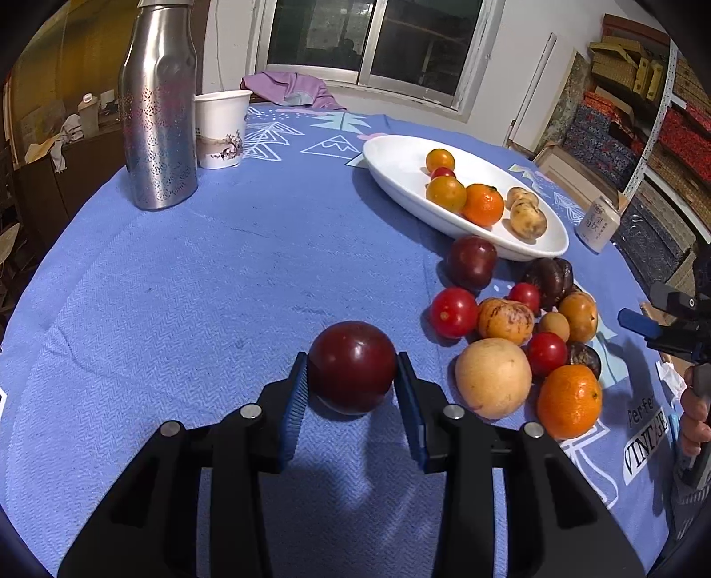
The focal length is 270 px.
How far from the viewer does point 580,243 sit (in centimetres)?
33.8

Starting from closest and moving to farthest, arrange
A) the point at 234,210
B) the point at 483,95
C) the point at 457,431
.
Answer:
the point at 457,431
the point at 234,210
the point at 483,95

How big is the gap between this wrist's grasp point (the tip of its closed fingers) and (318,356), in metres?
0.029

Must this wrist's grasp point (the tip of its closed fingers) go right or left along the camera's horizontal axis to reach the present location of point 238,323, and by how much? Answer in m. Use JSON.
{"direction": "left", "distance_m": 0.061}

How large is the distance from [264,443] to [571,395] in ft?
0.500

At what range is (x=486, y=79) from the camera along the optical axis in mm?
976

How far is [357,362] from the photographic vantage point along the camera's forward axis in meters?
0.101

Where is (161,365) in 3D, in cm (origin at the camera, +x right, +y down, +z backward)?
(-9.7, 3.7, -11.1)

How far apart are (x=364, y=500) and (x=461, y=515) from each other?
0.227ft

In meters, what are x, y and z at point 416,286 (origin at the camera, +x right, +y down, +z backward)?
(0.045, -0.004, -0.185)

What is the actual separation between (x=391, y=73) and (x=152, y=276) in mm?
1513

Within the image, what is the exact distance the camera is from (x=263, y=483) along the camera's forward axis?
0.295 feet

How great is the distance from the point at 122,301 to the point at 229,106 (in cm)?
20.7

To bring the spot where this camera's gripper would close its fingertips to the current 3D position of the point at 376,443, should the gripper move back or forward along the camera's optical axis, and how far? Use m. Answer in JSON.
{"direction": "back", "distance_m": 0.018}

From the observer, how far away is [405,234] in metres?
0.223

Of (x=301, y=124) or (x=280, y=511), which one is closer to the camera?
(x=280, y=511)

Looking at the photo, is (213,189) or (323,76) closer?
(213,189)

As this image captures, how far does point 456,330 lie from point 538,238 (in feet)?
0.690

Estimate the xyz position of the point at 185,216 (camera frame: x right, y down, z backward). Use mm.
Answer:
(-139, -63, -191)

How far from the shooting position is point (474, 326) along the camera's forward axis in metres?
0.150

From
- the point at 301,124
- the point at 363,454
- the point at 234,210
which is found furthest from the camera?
the point at 301,124

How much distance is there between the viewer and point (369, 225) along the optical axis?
223 millimetres

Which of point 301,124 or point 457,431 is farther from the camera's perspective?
point 301,124

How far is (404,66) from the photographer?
3.439ft

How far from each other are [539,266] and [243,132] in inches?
12.62

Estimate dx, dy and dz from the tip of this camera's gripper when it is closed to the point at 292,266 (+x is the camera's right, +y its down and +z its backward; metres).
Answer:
(-0.038, -0.052, -0.045)

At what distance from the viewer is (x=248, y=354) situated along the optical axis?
0.129m
